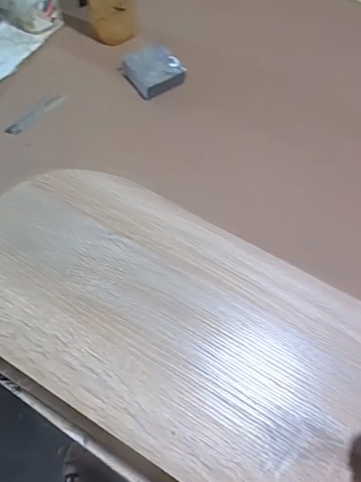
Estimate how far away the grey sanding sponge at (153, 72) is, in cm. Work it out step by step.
Endpoints: (135, 50), (169, 90)
Actual span: about 7.4 cm
Span in pixels = sqrt((169 - 135)^2 + (90 - 50)^2) = 52 px
Focal length: about 430 px
Depth = focal length * actual span / span in pixels = 430 * 7.4 / 52 = 61.2 cm
